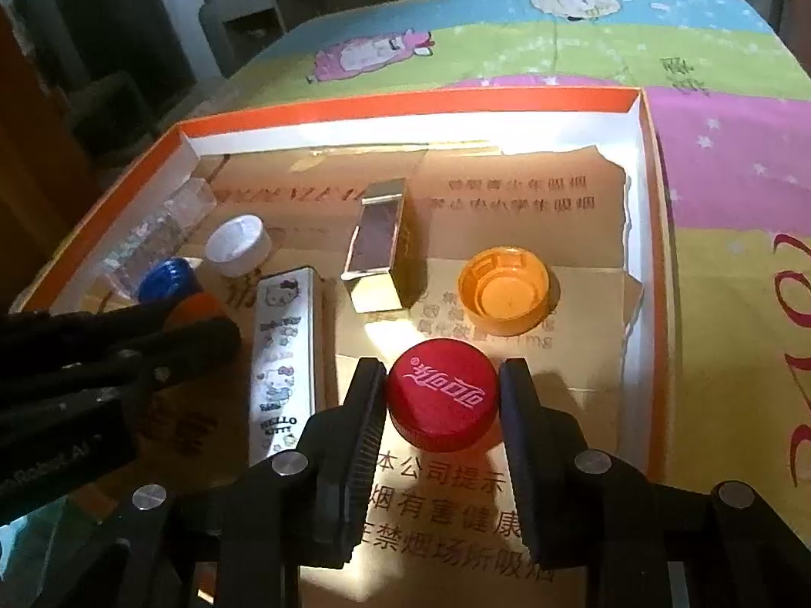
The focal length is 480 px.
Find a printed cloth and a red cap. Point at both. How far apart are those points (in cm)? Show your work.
Printed cloth: at (802, 215), depth ≈ 16.9 cm
Red cap: at (444, 398), depth ≈ 11.4 cm
Gap in the image plane ≈ 16.8 cm
Depth gap = 16.9 - 11.4 = 5.5 cm
Distance = √(gap in the image plane² + depth gap²) = √(16.8² + 5.5²) = 17.7 cm
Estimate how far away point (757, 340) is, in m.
0.136
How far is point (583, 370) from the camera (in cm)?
14.1
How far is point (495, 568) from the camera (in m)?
0.105
